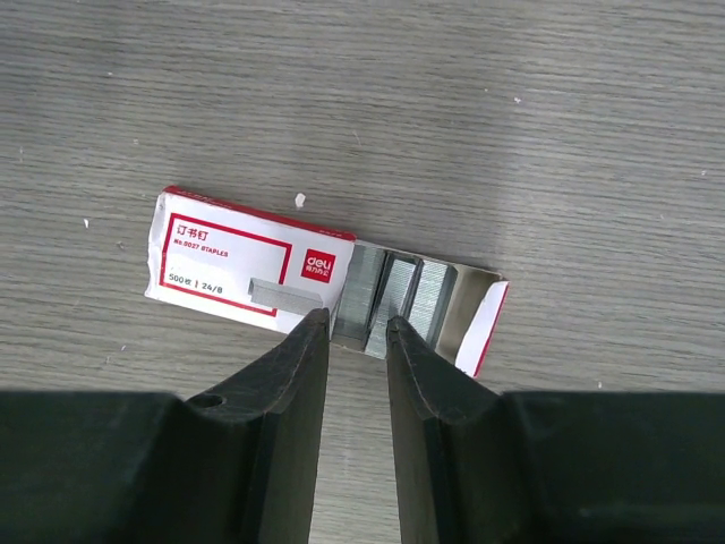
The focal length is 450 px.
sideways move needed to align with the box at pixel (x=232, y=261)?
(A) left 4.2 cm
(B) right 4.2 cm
A
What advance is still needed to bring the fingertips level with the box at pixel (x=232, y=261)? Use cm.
1.7 cm
